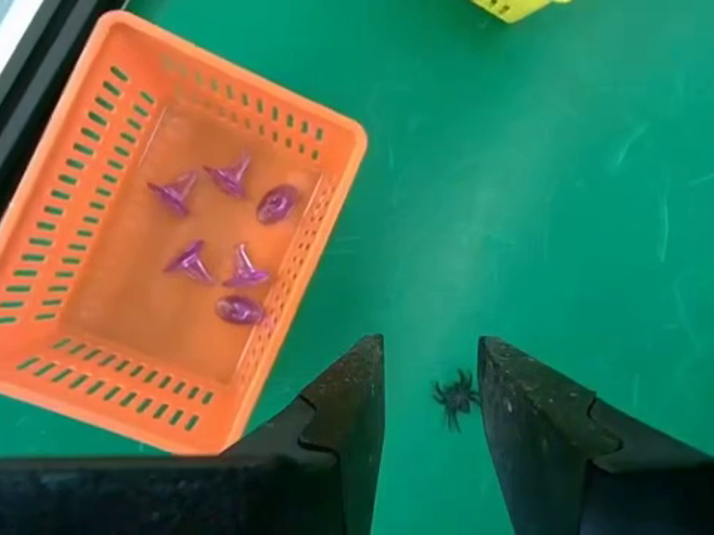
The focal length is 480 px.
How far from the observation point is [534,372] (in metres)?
0.082

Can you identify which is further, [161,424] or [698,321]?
[698,321]

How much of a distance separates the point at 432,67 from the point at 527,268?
0.123 meters

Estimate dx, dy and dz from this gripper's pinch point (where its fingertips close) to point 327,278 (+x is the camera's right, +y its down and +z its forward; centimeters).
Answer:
(-3.2, -1.4, 14.8)

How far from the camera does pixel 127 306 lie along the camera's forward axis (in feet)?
0.797

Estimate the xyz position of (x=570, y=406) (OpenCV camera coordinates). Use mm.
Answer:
(32, 21, 69)

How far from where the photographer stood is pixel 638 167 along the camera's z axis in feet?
0.895

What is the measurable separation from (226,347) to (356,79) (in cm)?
15.5

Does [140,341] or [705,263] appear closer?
[140,341]

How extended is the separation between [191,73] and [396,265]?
0.434ft

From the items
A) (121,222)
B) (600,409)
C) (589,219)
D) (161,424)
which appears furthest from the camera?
(589,219)

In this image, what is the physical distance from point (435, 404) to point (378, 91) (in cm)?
17.3

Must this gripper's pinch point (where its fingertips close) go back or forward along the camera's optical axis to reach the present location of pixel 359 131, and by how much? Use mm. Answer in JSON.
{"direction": "forward", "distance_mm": 88}

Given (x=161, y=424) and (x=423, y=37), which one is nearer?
(x=161, y=424)

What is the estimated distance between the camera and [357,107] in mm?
257

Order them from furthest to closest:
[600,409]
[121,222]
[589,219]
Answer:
[589,219] > [121,222] > [600,409]

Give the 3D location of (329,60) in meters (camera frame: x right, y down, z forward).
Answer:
(-0.014, -0.109, 0.256)

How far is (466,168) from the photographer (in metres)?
0.263

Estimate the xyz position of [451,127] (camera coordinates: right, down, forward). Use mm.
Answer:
(52, -77, 262)

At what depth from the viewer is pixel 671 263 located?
27.6 centimetres

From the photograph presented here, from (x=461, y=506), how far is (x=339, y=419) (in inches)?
9.28

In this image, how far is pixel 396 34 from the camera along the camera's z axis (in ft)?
0.848

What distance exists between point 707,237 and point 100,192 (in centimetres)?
33.4

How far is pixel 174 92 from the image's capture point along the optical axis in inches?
9.01

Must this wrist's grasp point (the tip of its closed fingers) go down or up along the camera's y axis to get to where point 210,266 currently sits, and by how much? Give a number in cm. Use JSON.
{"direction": "up", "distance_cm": 2.0}

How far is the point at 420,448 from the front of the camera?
26.2 cm

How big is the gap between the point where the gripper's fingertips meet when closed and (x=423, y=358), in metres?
0.157
